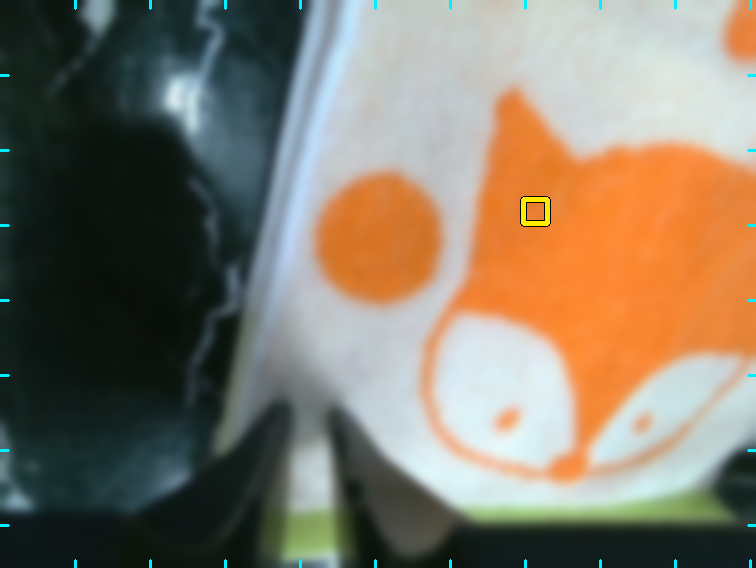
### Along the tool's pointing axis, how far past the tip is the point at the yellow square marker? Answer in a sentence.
Along the gripper's pointing direction, the point at the yellow square marker lies ahead of the fingertips by 37 mm.

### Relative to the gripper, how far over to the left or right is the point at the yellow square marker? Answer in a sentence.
The left/right gap between the gripper fingers and the point at the yellow square marker measures 57 mm to the right.

